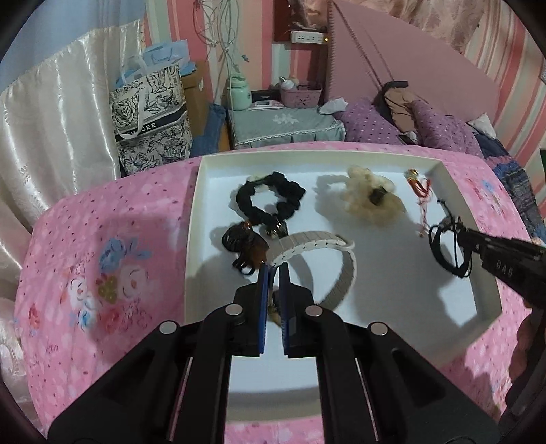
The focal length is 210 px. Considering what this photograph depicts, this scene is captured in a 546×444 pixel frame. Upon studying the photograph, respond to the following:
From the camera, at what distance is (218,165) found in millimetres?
218

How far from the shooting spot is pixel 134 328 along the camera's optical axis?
0.138 m

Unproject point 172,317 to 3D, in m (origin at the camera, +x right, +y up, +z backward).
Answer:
(-0.084, -0.084, -0.150)

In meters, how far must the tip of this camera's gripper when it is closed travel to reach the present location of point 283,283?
0.034

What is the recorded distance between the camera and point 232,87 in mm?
789

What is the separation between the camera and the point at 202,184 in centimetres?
20.0

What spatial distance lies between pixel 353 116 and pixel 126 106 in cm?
84.3

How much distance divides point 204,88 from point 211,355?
99.4cm

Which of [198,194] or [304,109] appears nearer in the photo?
[198,194]

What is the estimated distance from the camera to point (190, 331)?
6.6 centimetres

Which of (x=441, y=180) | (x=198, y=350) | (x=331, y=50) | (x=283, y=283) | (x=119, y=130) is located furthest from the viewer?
(x=331, y=50)

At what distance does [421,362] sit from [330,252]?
15.1 cm

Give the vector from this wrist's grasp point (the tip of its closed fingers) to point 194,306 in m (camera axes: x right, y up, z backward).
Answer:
(-0.059, -0.031, -0.010)

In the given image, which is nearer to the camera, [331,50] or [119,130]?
[119,130]

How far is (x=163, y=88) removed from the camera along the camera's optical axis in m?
0.447

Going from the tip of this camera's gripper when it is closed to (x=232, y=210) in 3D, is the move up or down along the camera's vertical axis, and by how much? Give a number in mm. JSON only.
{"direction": "up", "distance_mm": 42}

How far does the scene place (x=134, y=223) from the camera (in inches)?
7.39

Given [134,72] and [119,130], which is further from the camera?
[134,72]

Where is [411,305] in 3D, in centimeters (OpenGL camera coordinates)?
(13.5, -8.5, -16.1)

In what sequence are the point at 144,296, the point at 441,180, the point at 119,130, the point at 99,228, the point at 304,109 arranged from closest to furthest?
the point at 144,296 → the point at 99,228 → the point at 441,180 → the point at 119,130 → the point at 304,109

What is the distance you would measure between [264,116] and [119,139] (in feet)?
1.962

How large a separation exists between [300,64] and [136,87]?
75.4cm

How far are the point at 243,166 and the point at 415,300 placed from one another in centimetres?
23.0

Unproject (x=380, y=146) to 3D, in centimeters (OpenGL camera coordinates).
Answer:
(15.8, 10.5, -26.8)

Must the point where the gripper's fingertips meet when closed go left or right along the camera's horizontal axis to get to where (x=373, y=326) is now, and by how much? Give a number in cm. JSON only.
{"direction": "right", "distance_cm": 3.6}

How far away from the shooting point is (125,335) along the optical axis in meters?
0.132

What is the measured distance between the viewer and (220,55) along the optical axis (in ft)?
2.315
